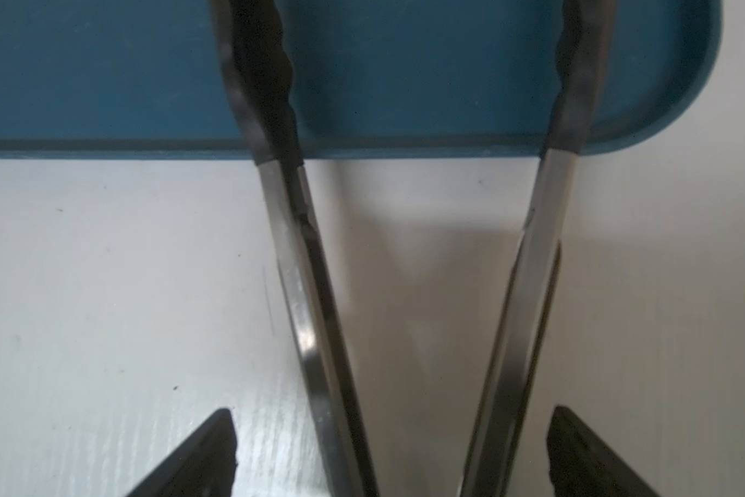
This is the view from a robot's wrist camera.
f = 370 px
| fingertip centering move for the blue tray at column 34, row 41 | 13.8 cm to the left, 8.3 cm up |
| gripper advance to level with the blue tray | 9.3 cm |
